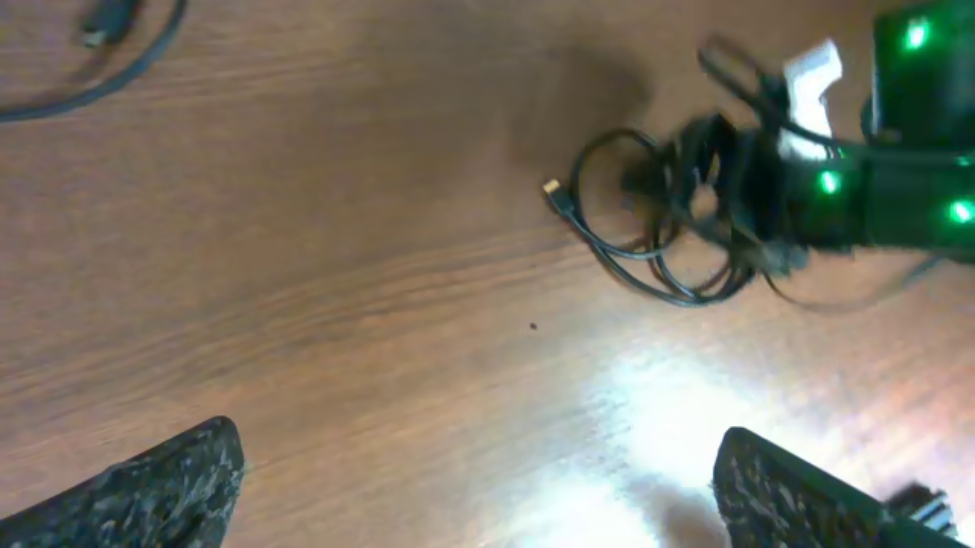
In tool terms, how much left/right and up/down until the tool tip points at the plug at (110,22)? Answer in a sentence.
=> Aiming the tool tip at the plug at (110,22) without moving forward requires 23.0 cm to the left and 7.9 cm up.
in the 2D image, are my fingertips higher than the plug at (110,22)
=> No.
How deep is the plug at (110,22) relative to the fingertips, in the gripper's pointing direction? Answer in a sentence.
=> The axial distance from the jaws to the plug at (110,22) is 26.4 cm.
